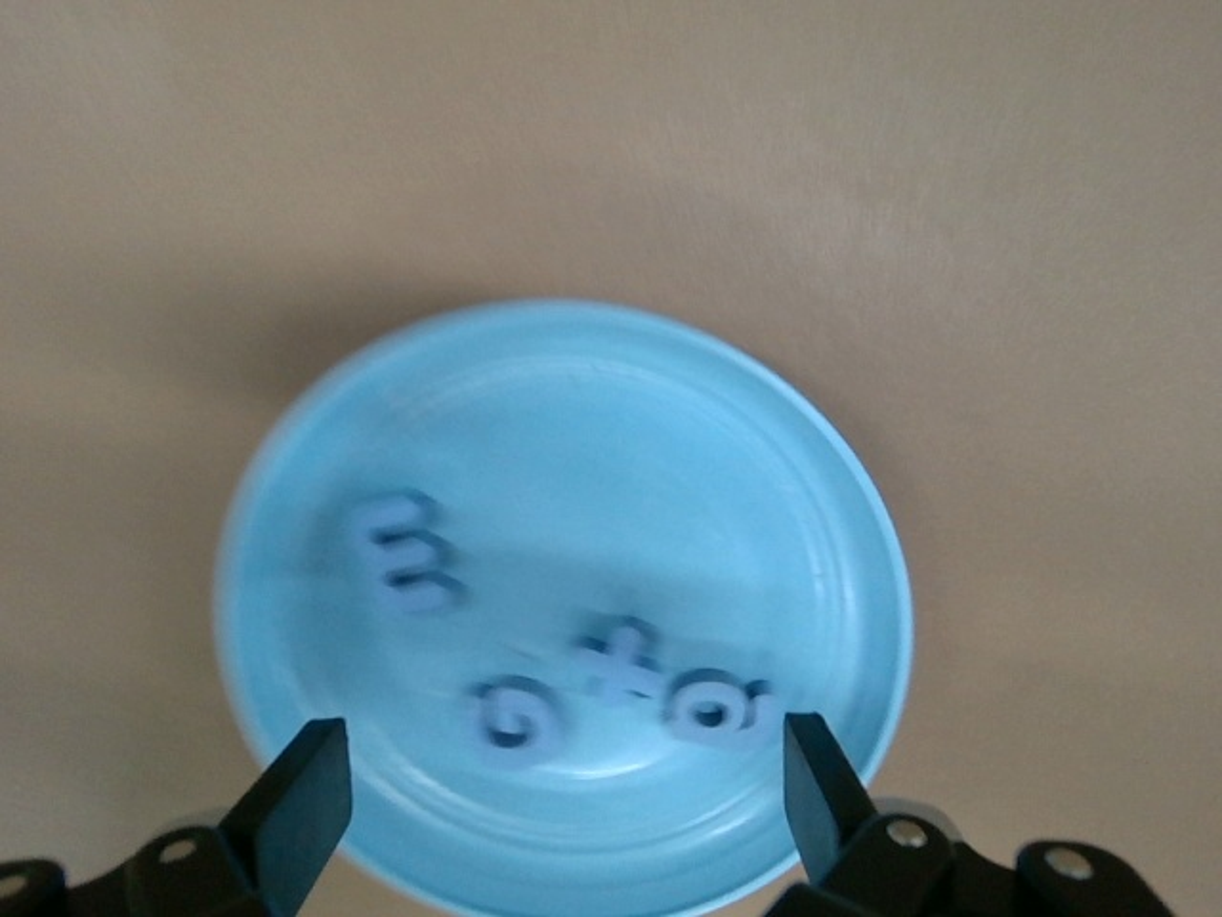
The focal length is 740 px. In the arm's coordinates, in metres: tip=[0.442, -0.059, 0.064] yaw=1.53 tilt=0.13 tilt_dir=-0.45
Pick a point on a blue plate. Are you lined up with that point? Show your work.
Blue plate: at (548, 543)
Spot straight below the gripper: (589, 606)
Error right in the image ~ -0.012 m
Error up in the image ~ 0.020 m
Image right, in the arm's axes = (cos(yaw), sin(yaw)) = (cos(1.53), sin(1.53)) = (0.041, 0.999)
Image up, in the arm's axes = (-sin(yaw), cos(yaw)) = (-0.999, 0.041)
Move = error right * image right + error up * image up = -0.012 * (0.041, 0.999) + 0.020 * (-0.999, 0.041) = (-0.020, -0.011) m
New position = tip + move = (0.442, -0.059) + (-0.020, -0.011) = (0.422, -0.070) m
Length of the move = sqrt((-0.020)**2 + (-0.011)**2) = 0.023 m
Lined up (within 0.02 m)? 0.023 >= 0.02, so no
